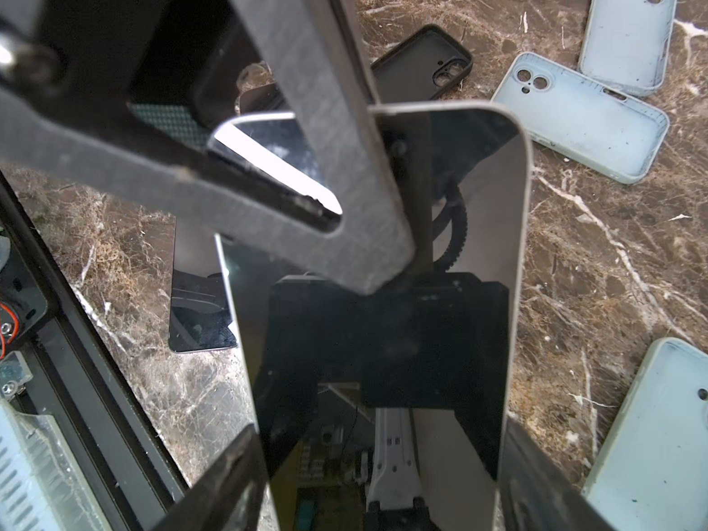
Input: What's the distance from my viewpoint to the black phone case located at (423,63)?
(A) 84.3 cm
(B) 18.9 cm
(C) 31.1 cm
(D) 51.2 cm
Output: (C) 31.1 cm
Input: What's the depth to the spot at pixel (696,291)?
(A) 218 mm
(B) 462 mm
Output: (A) 218 mm
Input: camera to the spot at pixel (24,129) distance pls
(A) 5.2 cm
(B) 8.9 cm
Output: (A) 5.2 cm
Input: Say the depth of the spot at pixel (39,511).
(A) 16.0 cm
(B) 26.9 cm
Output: (B) 26.9 cm
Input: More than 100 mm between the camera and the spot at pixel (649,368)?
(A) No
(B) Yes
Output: (B) Yes
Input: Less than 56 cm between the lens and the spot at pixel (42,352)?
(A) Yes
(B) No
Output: (A) Yes
